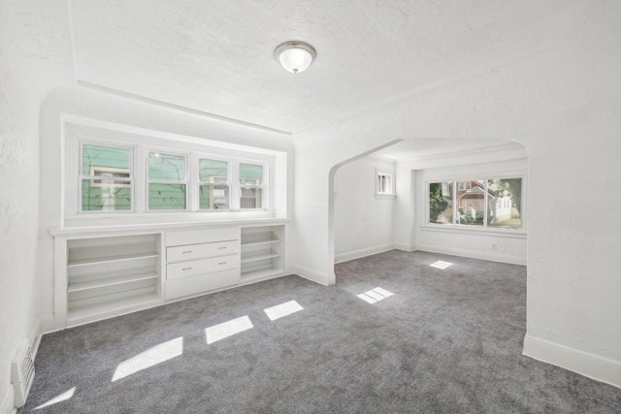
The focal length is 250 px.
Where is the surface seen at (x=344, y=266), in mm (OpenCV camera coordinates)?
(753, 1294, 5535)

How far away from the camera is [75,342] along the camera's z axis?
2506mm

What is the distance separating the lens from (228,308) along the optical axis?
3.30 metres

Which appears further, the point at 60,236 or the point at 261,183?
the point at 261,183

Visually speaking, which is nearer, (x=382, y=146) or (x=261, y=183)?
(x=382, y=146)

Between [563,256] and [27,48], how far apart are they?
14.9 feet

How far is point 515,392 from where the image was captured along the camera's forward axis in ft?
6.07

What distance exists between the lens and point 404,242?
7383 mm

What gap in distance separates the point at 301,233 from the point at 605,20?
4162mm

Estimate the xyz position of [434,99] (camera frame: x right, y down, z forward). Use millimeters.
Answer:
(1383, -1204, 2832)

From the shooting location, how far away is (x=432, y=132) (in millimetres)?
2869

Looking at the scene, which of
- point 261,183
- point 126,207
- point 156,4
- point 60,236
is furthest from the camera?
point 261,183

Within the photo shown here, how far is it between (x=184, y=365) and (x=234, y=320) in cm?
84

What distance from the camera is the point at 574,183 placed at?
2051mm

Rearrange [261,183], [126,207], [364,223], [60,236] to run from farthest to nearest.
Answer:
[364,223], [261,183], [126,207], [60,236]

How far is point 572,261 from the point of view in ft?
6.77

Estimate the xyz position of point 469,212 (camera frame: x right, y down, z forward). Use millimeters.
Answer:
(4131, 152, 6594)

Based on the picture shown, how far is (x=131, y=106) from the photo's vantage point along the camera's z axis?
316 cm

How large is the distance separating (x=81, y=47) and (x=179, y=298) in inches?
118

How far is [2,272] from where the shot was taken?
1620 millimetres

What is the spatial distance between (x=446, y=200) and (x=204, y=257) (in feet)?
20.8

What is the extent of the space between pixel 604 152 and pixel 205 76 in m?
3.48

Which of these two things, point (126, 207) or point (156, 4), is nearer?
point (156, 4)
